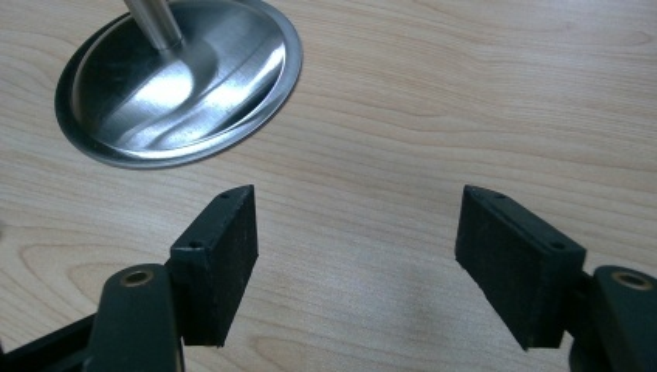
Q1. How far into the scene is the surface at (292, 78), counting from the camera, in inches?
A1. 7.6 inches

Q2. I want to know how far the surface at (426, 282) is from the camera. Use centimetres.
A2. 13.6 centimetres

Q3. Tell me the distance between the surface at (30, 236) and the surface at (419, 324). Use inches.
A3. 7.0 inches

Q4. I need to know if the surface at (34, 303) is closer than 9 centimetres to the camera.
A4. no

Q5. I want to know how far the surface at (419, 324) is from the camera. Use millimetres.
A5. 129 millimetres

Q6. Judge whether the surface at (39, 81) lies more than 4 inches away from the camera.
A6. yes

